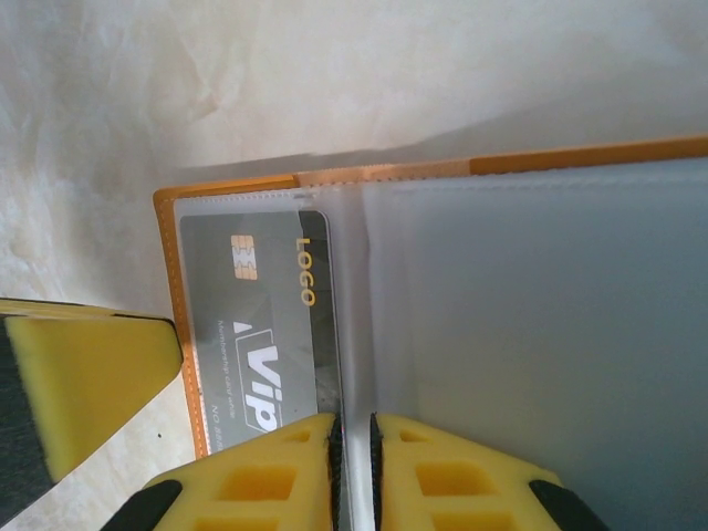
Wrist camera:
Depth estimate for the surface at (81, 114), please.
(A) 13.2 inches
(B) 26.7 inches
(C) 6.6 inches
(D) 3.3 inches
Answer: C
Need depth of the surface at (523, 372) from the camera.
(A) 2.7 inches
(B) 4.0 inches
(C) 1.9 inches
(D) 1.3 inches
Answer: A
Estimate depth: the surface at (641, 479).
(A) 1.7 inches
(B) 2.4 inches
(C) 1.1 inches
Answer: B
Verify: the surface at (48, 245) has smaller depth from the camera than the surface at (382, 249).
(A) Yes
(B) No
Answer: B
